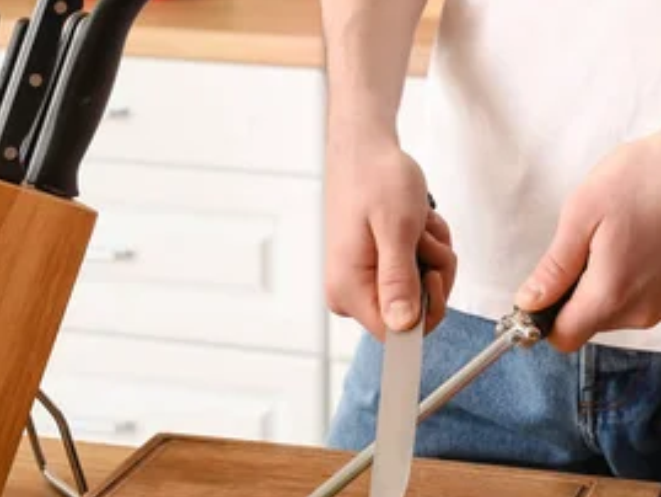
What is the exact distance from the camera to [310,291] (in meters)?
2.42

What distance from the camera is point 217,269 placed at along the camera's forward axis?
2.46 metres

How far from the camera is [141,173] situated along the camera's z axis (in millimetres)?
2452

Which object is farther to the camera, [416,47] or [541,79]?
[416,47]

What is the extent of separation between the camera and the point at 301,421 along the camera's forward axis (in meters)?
2.47

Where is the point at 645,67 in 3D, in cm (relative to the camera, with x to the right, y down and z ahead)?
(20, -11, 121)

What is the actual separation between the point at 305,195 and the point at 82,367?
0.39m

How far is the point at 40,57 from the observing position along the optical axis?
1.05m

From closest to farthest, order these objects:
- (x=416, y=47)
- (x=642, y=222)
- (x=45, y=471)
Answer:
(x=642, y=222) → (x=45, y=471) → (x=416, y=47)

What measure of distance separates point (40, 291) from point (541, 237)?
1.16 ft

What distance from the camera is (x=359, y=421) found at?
1286 mm

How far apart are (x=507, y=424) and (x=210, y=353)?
1.28 m

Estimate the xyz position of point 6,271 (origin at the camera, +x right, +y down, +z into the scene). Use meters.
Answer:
(-0.18, 0.01, 1.06)

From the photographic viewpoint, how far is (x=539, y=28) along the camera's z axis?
48.8 inches

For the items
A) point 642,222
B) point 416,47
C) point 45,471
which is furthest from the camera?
point 416,47

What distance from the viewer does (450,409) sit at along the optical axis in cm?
126

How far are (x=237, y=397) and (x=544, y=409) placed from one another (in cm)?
131

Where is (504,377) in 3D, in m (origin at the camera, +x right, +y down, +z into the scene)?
(0.11, 0.08, 1.22)

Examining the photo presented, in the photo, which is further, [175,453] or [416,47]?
[416,47]

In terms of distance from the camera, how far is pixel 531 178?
126 cm

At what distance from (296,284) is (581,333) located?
1440mm

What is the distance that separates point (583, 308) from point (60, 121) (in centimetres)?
30
